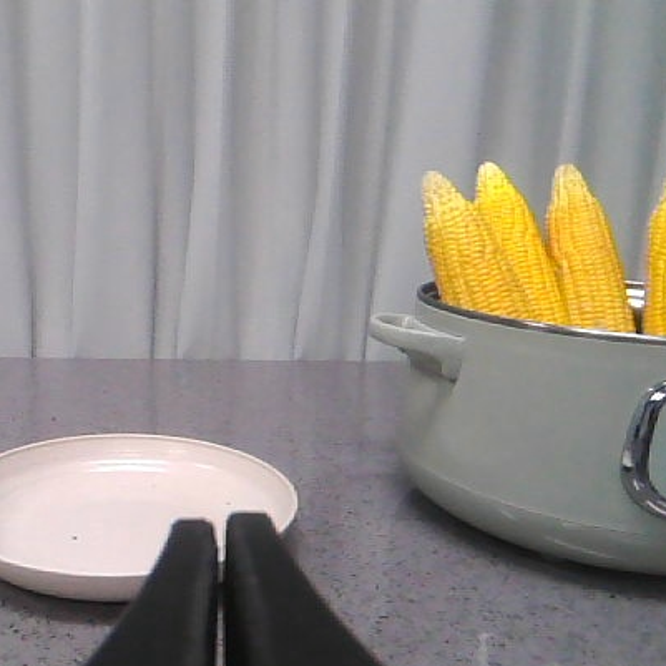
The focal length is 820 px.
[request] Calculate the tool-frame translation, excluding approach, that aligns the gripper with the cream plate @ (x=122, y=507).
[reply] left 55 millimeters, then down 192 millimeters
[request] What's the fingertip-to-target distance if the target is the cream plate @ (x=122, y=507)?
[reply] 383 millimeters
